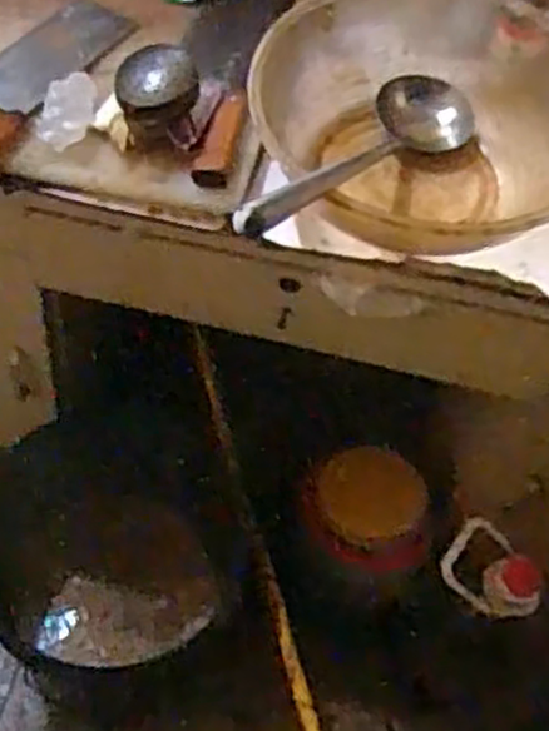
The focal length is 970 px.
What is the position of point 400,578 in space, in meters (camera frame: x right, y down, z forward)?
(0.162, 0.282, 1.372)

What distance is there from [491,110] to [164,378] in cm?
56.5

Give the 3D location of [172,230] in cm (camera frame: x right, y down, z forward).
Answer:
(-9.3, -12.2, 86.3)

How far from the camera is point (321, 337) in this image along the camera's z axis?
3.132 feet

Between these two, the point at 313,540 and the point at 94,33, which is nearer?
the point at 94,33

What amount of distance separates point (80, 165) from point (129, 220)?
0.219 ft

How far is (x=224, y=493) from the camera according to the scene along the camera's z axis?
1.376 meters

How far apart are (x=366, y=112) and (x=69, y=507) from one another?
2.425ft

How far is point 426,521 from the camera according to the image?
1.338 m

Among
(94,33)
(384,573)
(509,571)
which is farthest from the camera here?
(384,573)

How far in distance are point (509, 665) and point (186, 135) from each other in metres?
0.894

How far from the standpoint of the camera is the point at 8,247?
0.995 m

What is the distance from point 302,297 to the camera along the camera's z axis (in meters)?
0.913

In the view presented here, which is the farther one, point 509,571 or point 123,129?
point 509,571

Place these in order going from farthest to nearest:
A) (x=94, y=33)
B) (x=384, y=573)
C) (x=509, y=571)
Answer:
(x=384, y=573) > (x=509, y=571) > (x=94, y=33)

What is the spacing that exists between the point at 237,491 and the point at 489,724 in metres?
0.437

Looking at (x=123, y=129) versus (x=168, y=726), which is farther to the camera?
(x=168, y=726)

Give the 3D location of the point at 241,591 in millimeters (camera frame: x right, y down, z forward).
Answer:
(-52, 316, 1414)

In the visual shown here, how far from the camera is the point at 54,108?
0.843m

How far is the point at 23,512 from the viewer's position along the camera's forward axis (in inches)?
55.73

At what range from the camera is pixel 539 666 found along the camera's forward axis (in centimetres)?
136.2

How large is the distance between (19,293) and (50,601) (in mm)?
469

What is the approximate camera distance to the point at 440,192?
0.897 m
